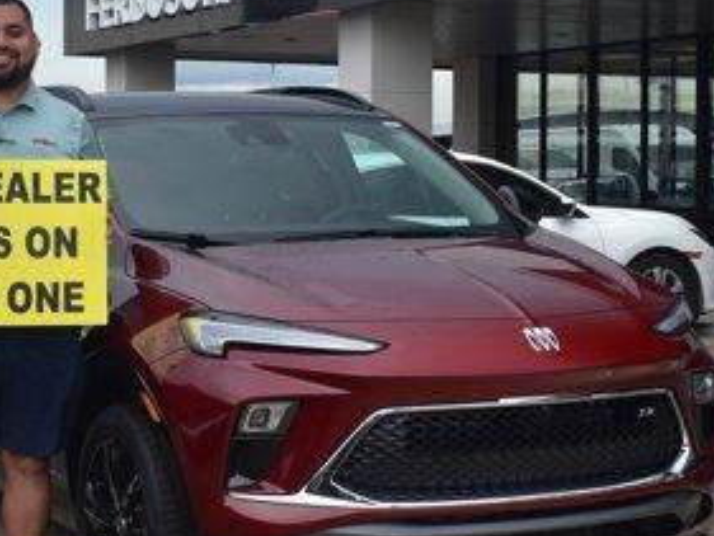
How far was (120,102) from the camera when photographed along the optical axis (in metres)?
6.50

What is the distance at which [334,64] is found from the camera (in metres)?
34.9

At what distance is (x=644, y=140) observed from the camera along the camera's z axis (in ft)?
91.9

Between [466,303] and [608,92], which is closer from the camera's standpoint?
[466,303]

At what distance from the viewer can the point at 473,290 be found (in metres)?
5.32

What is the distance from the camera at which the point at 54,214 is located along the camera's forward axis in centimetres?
534

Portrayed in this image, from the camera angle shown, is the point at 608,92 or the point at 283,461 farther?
the point at 608,92

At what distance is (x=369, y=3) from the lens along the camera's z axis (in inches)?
879

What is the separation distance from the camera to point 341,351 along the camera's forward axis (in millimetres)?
4927

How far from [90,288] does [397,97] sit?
17.7 meters

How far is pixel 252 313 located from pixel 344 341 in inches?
11.9

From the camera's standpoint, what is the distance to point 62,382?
17.7ft

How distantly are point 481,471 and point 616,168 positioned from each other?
2402 centimetres

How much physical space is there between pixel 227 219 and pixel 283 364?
1.14 m

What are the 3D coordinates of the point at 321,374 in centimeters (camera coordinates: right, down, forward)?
(-10, 30, 489)

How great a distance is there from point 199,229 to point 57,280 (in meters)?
0.69

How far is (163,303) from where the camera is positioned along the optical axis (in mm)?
5286

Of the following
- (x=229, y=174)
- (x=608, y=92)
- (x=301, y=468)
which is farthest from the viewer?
(x=608, y=92)

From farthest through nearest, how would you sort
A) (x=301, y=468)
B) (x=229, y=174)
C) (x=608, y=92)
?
(x=608, y=92) → (x=229, y=174) → (x=301, y=468)

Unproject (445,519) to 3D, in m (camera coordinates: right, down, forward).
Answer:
(0.25, 0.70, 4.86)

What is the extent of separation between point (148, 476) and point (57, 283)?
0.66 metres

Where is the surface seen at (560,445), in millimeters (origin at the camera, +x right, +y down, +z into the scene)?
(590, 517, 5104)
